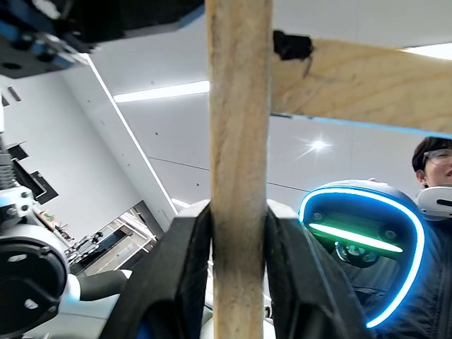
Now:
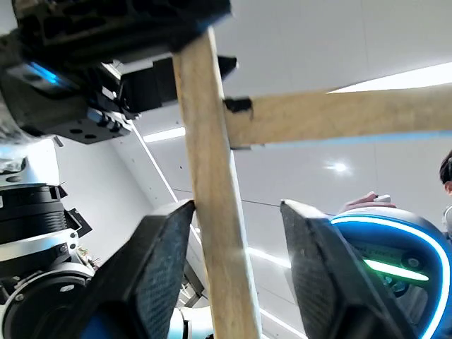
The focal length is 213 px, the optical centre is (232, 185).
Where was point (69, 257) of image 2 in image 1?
[21, 220]
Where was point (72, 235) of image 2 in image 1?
[23, 195]
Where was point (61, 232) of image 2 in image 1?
[8, 191]
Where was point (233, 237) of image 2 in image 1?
moved
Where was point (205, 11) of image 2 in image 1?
moved
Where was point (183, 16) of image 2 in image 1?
moved
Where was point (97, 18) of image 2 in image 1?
moved
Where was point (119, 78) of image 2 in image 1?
out of view
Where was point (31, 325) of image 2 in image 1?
out of view
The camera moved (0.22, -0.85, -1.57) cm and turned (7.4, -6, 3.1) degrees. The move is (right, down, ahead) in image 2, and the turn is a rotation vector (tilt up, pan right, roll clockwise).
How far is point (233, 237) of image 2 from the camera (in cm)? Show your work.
Match in image 1: it moved, so can't triangulate
Depth by eye: about 9.4 cm
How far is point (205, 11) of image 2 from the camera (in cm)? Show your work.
Match in image 1: it moved, so can't triangulate
Depth by eye: about 8.2 cm
